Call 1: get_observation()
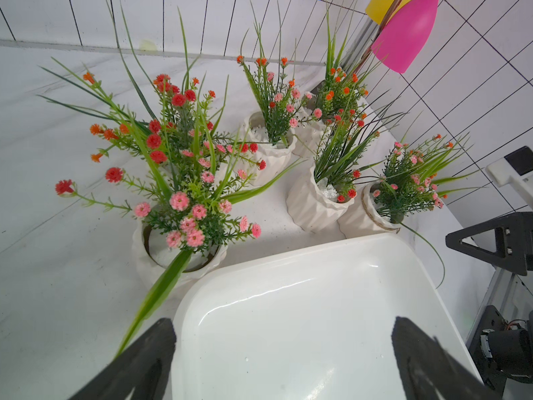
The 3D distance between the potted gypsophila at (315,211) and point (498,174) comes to 0.245 metres.
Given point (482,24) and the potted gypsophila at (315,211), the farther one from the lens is point (482,24).
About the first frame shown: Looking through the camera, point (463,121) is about 0.559 metres away.
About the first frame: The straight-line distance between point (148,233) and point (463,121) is 0.745 metres.
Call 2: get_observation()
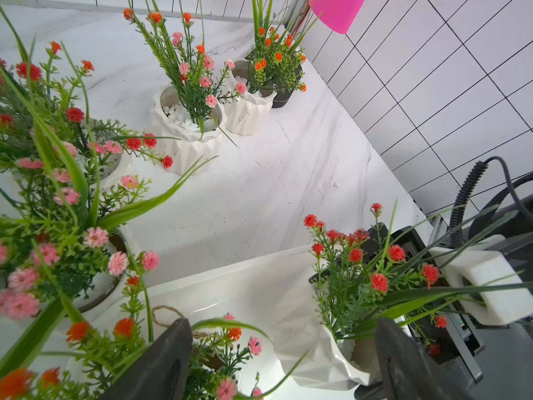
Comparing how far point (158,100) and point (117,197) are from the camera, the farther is point (158,100).
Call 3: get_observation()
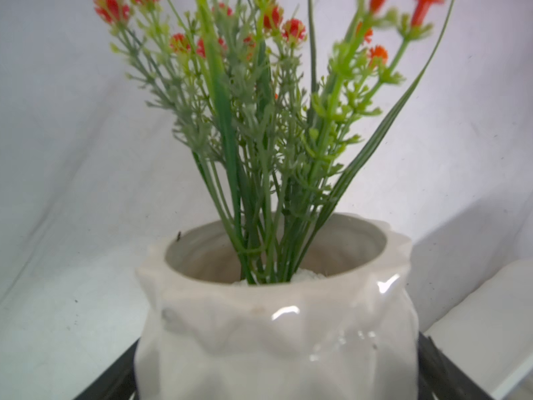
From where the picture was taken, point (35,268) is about 0.133 metres away.
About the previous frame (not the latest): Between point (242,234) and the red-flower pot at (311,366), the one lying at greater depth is point (242,234).
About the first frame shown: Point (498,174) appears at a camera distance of 0.282 metres.
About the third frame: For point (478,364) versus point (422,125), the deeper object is point (422,125).
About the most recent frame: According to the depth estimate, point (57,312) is 0.136 metres from the camera.
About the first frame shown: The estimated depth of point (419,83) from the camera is 0.616 metres.
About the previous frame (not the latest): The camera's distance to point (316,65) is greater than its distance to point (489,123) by 0.223 metres.
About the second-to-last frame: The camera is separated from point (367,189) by 0.521 metres.
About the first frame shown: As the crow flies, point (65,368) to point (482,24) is 0.898 metres.
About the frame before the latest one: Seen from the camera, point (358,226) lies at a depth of 0.453 metres.
